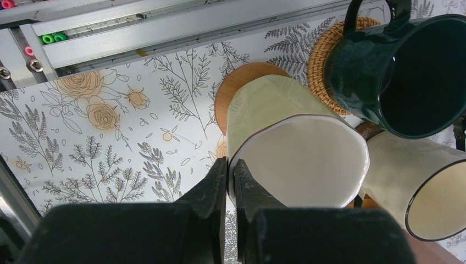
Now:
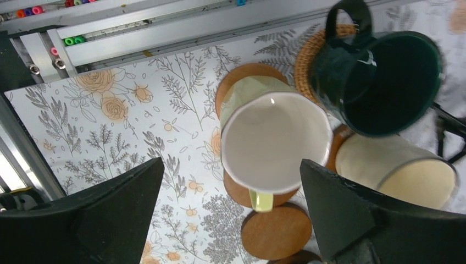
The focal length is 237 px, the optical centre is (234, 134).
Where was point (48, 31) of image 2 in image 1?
[21, 27]
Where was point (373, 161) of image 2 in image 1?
[403, 165]
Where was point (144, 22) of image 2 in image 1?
[138, 16]
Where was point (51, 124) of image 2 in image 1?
[26, 138]
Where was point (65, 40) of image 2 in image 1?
[42, 37]
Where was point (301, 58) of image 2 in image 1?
[316, 54]
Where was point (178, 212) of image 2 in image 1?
hidden
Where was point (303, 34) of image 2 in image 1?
[317, 28]
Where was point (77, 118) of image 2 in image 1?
[58, 129]
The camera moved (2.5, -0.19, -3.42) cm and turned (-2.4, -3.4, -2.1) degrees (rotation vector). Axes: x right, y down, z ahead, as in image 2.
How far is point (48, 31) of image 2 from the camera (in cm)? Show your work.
Same point in image 1: (21, 27)
Lens distortion: small
Without the rotation = (21, 27) rotated by (2.4, 3.4, 2.1) degrees = (45, 13)
Shift in y = 13 - 31 = -18 px
Pixels from centre = 13 - 134 = -121 px
Depth = (focal length * move down - pixels from centre * move ahead) / shift = (237 * (-0.19) - (-121) * (-3.42)) / (-18) = (-45.03 - 413.82) / (-18) = -458.85 / (-18) = 25.5 cm
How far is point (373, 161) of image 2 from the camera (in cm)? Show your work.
Same point in image 1: (403, 165)
Lens distortion: small
Without the rotation = (403, 165) rotated by (2.4, 3.4, 2.1) degrees = (423, 163)
Shift in x = 423 - 373 = 50 px
Pixels from centre = 423 - 234 = 189 px
Depth = (focal length * move right - pixels from centre * move ahead) / shift = (237 * 2.5 - 189 * (-3.42)) / 50 = (592.5 - (-646.38)) / 50 = 1238.88 / 50 = 24.8 cm
